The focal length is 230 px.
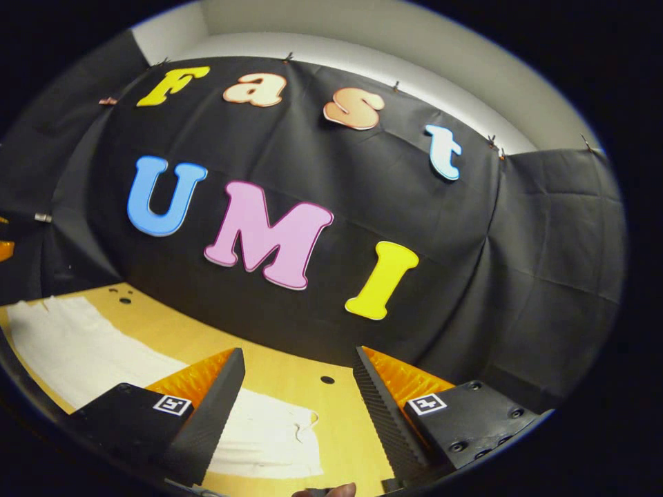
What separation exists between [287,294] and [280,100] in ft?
2.438

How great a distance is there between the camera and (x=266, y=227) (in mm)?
626

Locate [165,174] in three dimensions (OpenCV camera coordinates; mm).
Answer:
(-544, -295, 551)

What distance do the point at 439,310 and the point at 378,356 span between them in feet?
2.564

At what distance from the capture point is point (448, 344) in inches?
28.77

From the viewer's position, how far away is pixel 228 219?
0.608 m

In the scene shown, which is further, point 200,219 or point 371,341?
point 371,341

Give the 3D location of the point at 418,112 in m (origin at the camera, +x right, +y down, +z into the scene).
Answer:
(0.364, -0.591, 0.660)

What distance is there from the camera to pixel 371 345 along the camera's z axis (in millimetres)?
752

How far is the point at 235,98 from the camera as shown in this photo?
54.8 centimetres

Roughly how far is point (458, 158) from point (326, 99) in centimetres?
54.8

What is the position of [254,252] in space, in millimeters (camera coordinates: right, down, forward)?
(-229, 15, 634)

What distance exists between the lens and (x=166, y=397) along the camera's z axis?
50 millimetres

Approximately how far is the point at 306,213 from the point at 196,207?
1.158ft

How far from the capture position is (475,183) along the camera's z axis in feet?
2.387

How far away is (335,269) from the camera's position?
0.679 metres

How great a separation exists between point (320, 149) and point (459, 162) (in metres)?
0.548

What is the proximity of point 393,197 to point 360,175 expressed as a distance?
0.422 ft

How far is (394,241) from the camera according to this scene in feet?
2.270

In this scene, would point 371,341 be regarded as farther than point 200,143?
Yes

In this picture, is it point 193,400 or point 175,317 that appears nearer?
point 193,400
